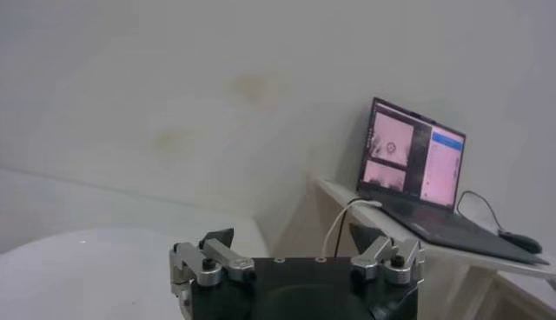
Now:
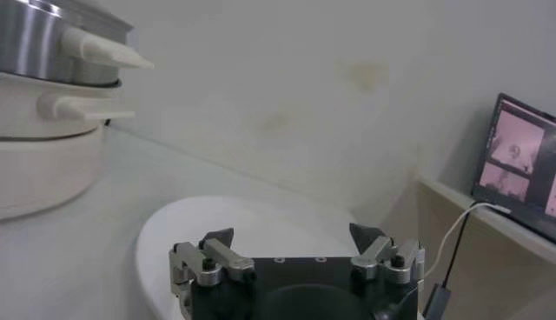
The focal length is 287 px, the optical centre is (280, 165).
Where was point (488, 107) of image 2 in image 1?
[368, 109]
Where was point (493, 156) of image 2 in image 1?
[373, 154]
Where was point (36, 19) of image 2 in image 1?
out of view
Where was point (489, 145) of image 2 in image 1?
[369, 145]
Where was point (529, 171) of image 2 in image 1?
[405, 164]
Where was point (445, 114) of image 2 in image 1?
[331, 118]
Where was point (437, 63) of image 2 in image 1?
[318, 72]
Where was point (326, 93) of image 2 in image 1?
[214, 107]
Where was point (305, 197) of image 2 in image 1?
[205, 211]
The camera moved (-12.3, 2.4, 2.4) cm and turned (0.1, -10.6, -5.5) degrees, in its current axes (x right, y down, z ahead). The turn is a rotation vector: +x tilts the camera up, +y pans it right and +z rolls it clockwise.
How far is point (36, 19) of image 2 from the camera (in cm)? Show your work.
In image 1: out of view, so can't triangulate
Estimated depth: about 22.6 cm
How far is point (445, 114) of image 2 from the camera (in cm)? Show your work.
In image 1: (331, 118)
Lens distortion: small
Without the rotation = (331, 118) rotated by (-0.1, 10.6, 5.5) degrees = (393, 124)
Shift in x = 393 - 445 = -52 px
Pixels from centre = 393 - 280 = 113 px
Depth = (focal length * move right - pixels from centre * move ahead) / shift = (287 * (-12.3) - 113 * 2.4) / (-52) = (-3530.1 - 271.2) / (-52) = -3801.3 / (-52) = 73.1 cm
